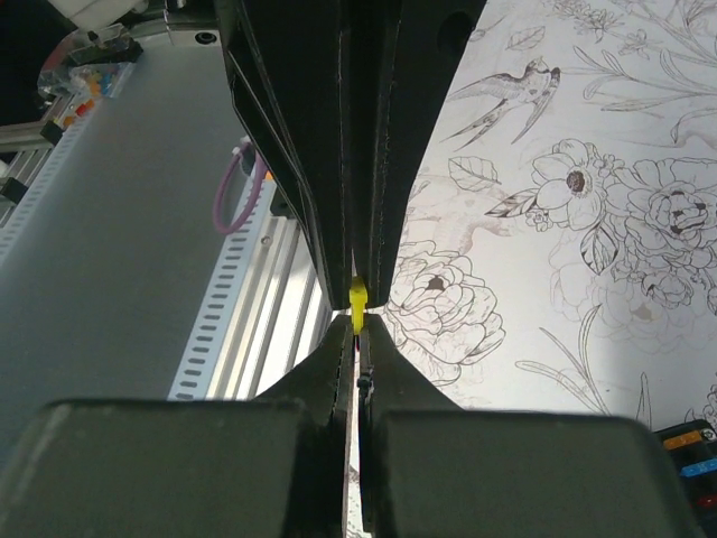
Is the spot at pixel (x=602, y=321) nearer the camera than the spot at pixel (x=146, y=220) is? Yes.
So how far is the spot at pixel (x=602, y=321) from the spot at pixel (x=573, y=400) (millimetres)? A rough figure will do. 64
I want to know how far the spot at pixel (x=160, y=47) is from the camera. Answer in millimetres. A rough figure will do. 737
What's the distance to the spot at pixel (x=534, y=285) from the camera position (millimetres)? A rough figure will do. 352
